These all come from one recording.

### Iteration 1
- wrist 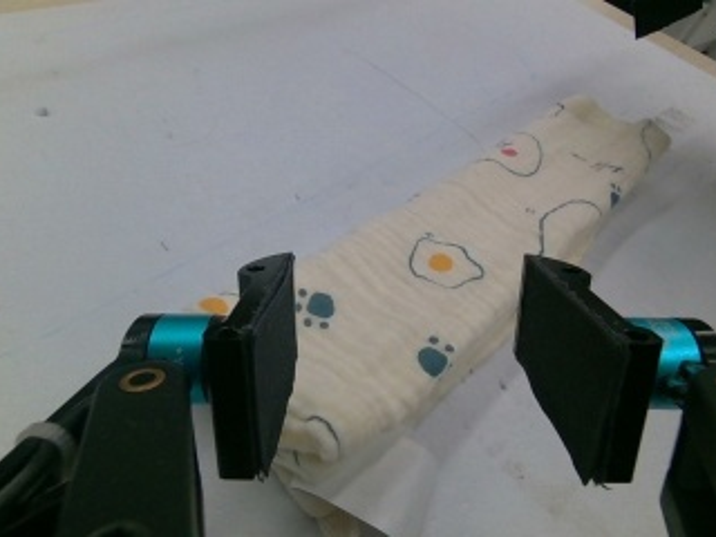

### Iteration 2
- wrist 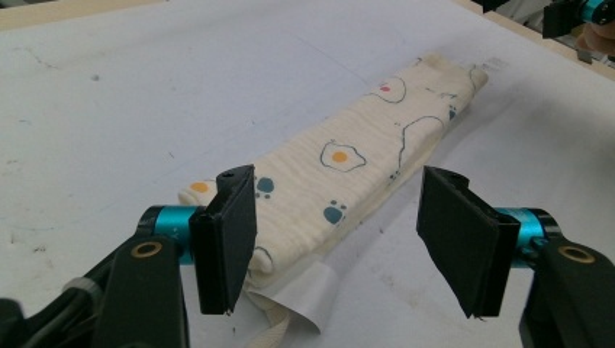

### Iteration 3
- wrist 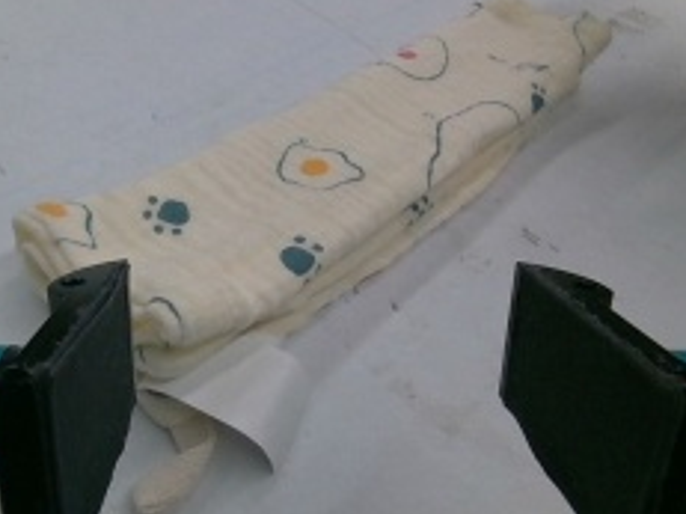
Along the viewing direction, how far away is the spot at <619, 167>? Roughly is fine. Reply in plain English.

The spot at <619, 167> sits about 31cm away.

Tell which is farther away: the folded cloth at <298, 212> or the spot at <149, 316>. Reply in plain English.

Farther: the folded cloth at <298, 212>

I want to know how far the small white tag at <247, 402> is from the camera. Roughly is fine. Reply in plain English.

About 17cm from the camera.

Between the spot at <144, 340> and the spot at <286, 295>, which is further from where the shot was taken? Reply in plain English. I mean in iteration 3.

the spot at <286, 295>

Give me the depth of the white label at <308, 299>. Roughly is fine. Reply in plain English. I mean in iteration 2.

The camera is 15cm from the white label at <308, 299>.

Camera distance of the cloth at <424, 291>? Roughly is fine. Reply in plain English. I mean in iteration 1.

Somewhere near 18cm.

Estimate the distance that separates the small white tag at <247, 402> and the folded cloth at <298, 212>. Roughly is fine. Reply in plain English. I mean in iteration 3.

Around 6cm.

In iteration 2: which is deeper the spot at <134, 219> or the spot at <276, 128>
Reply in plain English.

The spot at <276, 128> is deeper.

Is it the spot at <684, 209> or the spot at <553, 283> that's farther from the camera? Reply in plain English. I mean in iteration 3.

The spot at <684, 209> sits farther back.

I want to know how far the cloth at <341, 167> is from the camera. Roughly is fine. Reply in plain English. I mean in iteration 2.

The cloth at <341, 167> sits about 20cm away.

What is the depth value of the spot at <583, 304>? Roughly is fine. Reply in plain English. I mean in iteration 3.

It's about 9cm away.

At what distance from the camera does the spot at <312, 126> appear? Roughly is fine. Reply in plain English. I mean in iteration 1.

27cm, roughly.

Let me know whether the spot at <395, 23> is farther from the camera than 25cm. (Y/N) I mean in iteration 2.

Y

